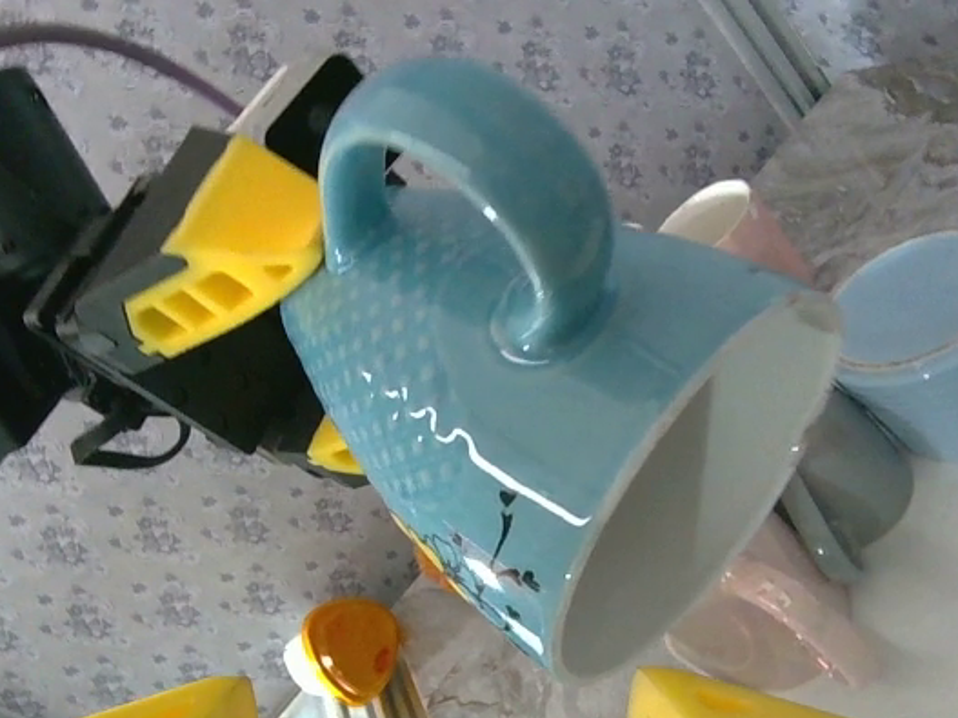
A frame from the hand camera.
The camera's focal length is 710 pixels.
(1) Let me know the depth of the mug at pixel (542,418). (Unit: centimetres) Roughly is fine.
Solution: 10 centimetres
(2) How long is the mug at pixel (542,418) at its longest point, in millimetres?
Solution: 109 millimetres
